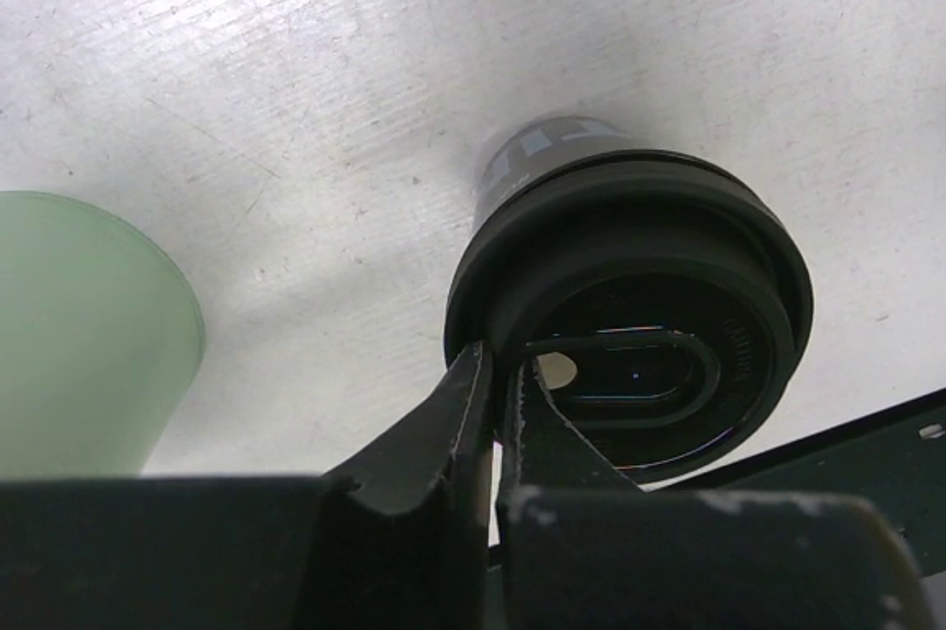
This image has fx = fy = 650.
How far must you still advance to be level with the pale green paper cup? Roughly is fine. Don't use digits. four centimetres
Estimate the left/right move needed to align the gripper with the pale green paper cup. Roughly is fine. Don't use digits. left by thirteen centimetres
